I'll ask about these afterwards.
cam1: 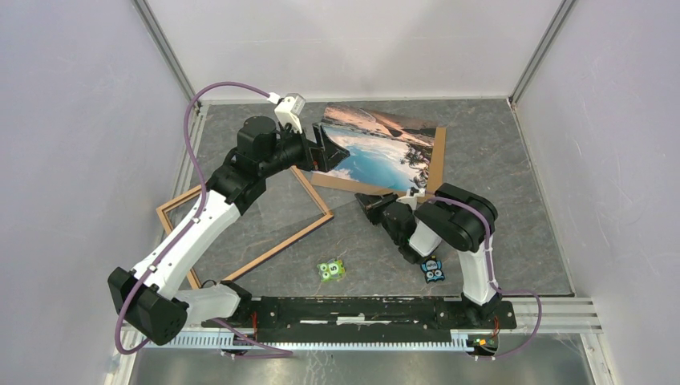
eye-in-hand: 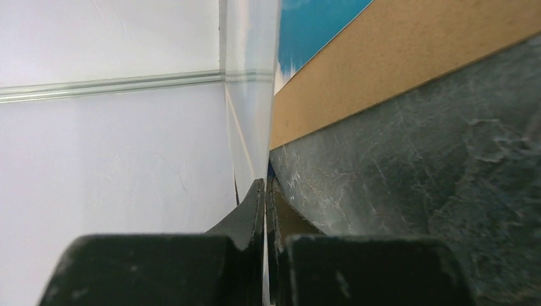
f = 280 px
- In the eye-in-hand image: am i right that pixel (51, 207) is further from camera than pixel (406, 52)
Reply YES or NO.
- YES
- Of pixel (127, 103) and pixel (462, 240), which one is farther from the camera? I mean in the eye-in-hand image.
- pixel (127, 103)
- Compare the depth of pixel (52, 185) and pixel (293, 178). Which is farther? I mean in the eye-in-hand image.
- pixel (52, 185)
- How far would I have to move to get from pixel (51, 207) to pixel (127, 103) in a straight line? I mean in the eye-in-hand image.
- 12.7 in
